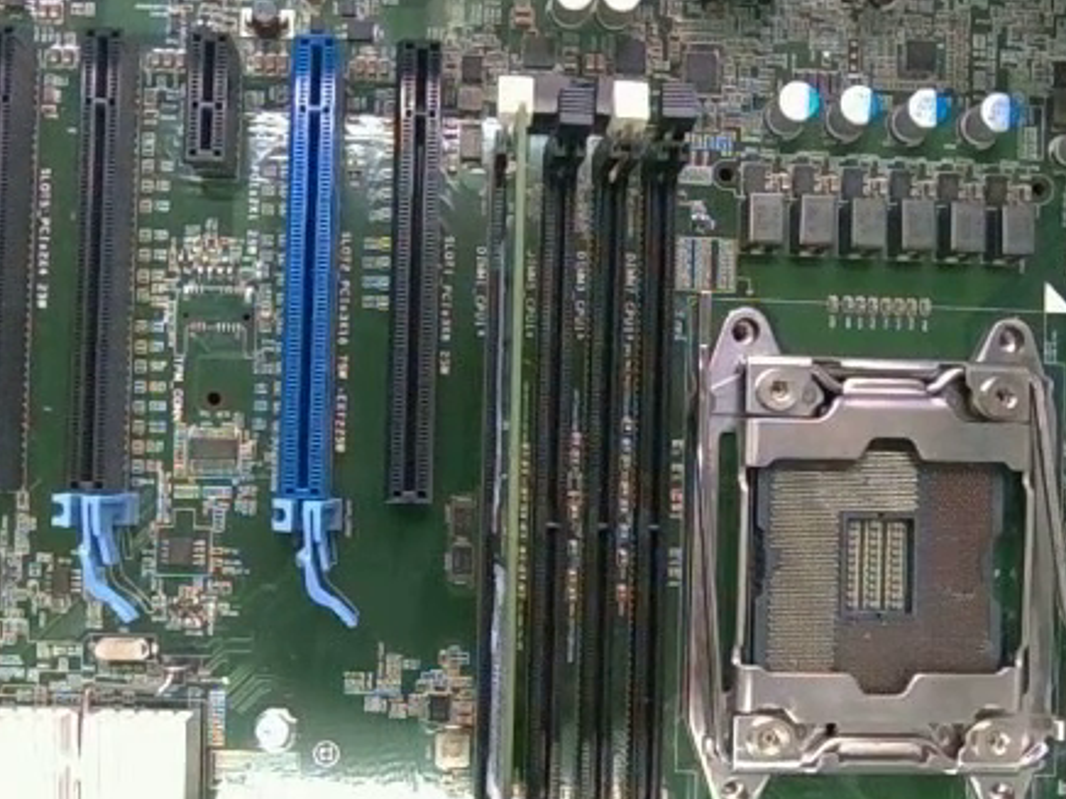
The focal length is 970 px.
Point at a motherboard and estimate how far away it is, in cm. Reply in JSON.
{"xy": [348, 370], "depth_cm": 19.5}
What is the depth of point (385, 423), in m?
0.195
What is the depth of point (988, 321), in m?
0.200
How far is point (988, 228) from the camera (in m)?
0.197
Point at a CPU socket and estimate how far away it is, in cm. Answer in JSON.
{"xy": [881, 590], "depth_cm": 19.6}
